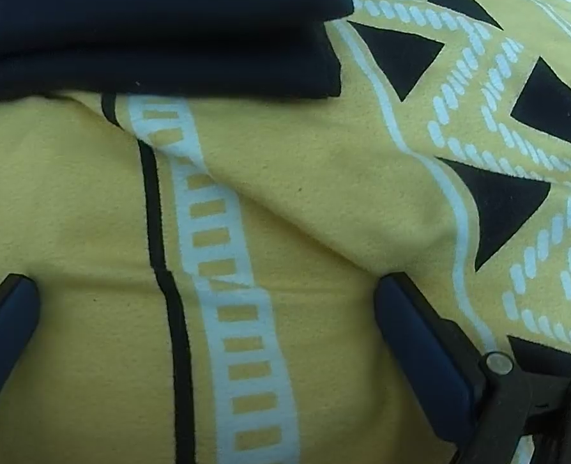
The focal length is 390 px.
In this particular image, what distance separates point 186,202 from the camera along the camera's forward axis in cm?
10.0

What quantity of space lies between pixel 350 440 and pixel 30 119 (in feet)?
0.433

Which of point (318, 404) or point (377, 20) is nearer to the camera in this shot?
point (318, 404)

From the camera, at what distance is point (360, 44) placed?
130 mm

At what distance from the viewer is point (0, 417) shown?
7.3 cm

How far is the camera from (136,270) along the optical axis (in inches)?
3.64

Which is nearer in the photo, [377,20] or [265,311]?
[265,311]

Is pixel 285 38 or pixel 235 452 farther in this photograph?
pixel 285 38

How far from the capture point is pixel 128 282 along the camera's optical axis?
91mm

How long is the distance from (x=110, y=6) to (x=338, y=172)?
81 millimetres

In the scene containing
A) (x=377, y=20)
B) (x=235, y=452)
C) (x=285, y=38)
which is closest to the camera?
(x=235, y=452)

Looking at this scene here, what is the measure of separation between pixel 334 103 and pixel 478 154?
51mm

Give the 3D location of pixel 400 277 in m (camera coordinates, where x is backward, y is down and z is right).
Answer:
(-0.101, 0.012, 0.031)

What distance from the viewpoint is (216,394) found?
0.087 m

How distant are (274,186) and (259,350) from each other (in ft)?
0.136

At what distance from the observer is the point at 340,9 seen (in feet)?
0.338

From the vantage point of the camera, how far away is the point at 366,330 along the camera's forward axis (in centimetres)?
10.0

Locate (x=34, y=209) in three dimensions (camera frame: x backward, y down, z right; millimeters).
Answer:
(-90, -4, -68)

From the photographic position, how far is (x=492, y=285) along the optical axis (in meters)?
0.102

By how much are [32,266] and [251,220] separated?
0.060 metres

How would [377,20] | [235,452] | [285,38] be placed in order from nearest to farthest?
[235,452], [285,38], [377,20]

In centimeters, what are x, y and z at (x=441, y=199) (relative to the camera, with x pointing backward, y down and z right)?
(-10.4, -0.8, 4.4)
